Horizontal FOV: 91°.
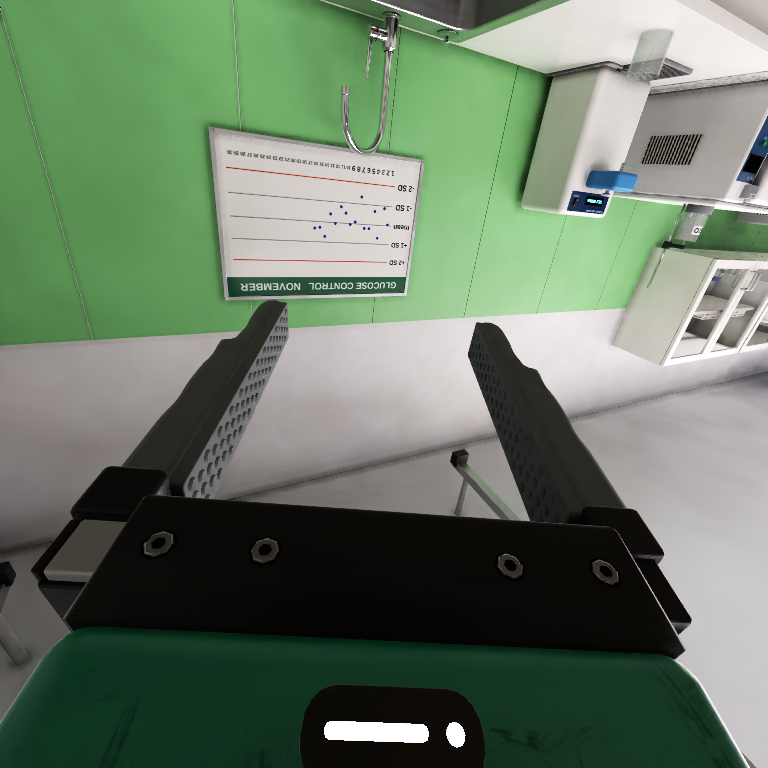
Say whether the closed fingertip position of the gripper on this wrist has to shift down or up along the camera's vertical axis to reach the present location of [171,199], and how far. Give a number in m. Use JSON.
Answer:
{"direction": "up", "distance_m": 0.523}

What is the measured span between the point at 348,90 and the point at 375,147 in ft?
0.621

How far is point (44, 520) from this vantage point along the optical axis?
140.7 cm

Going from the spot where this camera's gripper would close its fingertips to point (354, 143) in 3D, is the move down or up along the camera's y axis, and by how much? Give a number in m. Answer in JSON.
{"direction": "up", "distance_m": 0.688}

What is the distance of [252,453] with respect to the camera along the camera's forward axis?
1.670m

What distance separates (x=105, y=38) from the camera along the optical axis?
91.2 centimetres

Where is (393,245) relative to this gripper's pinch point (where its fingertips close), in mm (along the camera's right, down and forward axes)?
(39, -522, 1317)

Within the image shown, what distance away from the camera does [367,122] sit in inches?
49.00

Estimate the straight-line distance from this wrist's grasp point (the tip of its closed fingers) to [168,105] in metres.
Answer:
1.261

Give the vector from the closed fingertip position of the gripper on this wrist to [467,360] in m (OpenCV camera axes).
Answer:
(0.441, -0.100, 1.816)

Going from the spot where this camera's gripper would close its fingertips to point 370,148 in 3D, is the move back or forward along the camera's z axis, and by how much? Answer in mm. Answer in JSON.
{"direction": "forward", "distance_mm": 1017}

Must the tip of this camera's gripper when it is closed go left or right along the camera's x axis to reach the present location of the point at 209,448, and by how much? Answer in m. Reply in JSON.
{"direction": "left", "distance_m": 0.040}

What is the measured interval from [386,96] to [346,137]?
215mm

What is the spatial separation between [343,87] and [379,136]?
0.664ft

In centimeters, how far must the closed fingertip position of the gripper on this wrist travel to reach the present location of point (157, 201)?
125.6

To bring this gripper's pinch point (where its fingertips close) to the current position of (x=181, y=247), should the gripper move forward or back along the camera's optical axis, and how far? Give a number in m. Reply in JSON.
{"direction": "forward", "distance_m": 1.016}

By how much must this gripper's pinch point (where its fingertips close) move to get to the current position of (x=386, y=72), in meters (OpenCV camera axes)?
(0.009, -0.912, 0.964)

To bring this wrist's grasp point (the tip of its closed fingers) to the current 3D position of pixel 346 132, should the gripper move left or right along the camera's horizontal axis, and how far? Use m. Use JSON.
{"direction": "left", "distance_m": 0.107}

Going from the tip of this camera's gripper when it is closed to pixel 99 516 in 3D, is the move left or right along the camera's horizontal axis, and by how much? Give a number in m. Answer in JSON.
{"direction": "left", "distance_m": 0.049}

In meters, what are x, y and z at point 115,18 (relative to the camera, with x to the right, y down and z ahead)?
(-0.645, -0.878, 0.904)
